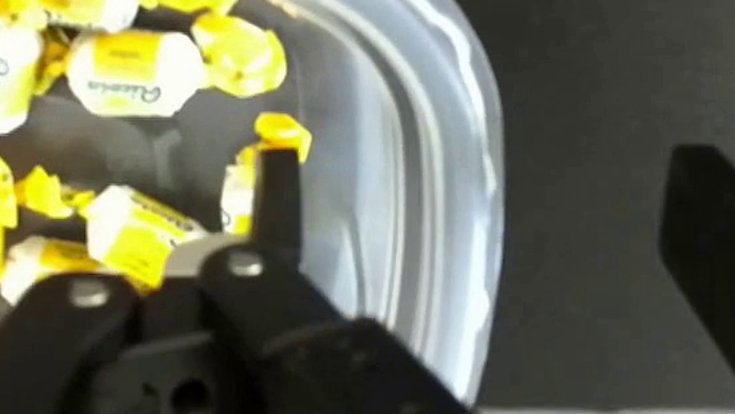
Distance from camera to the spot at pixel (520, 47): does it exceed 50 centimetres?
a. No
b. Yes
a
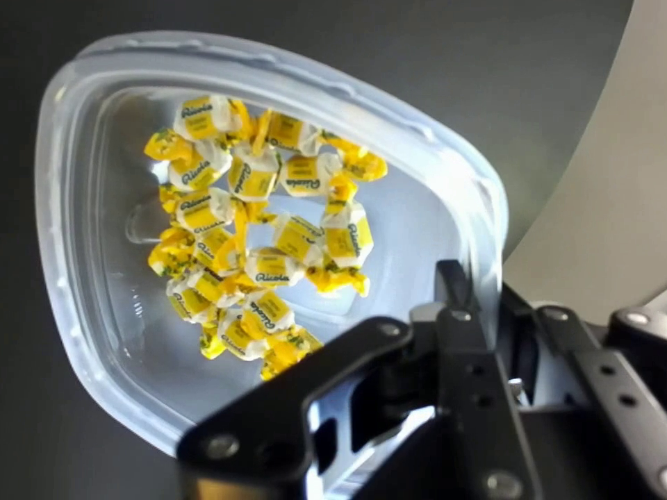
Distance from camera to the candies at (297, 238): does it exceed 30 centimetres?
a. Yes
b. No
b
